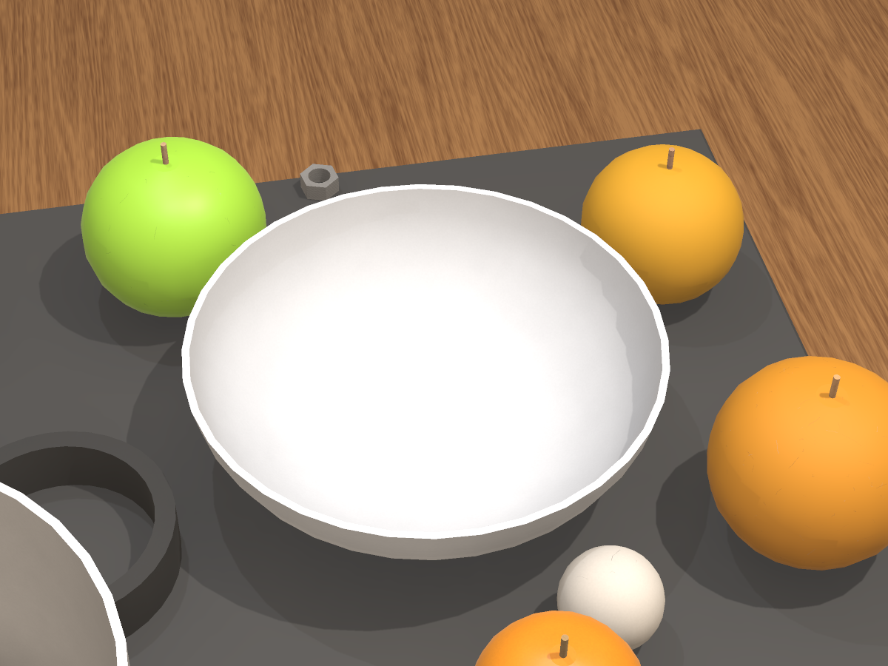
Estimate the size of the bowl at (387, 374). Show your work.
Actual span ≈ 18.8 cm
Edges: (185, 390), (668, 353)
Apparent span = √((668 − 185)² + (390 − 353)²) = 484 px
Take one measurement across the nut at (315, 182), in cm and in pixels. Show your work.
Actual span ≈ 1.8 cm
Edges: (300, 182), (338, 182)
Apparent span = 338 − 300 = 38 px
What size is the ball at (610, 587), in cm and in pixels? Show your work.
Actual span ≈ 3.8 cm
Edges: (568, 565), (662, 615)
Apparent span = √((662 − 568)² + (615 − 565)²) = 106 px
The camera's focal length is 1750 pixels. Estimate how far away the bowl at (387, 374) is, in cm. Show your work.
Distance from the camera = focal length × actual span / apparent span = 1750 × 18.8 / 484 = 68.0 cm
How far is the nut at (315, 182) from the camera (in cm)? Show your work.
Distance from the camera = focal length × actual span / apparent span = 1750 × 1.8 / 38 = 82.9 cm
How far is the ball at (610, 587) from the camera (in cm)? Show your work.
Distance from the camera = focal length × actual span / apparent span = 1750 × 3.8 / 106 = 62.7 cm
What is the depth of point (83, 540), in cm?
68.9
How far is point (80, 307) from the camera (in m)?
0.779
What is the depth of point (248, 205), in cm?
74.4
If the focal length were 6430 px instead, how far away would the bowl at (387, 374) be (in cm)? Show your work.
Distance from the camera = focal length × actual span / apparent span = 6430 × 18.8 / 484 = 249.8 cm
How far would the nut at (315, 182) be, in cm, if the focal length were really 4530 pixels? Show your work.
Distance from the camera = focal length × actual span / apparent span = 4530 × 1.8 / 38 = 214.6 cm
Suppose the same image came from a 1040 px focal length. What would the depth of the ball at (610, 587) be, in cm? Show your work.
Distance from the camera = focal length × actual span / apparent span = 1040 × 3.8 / 106 = 37.3 cm
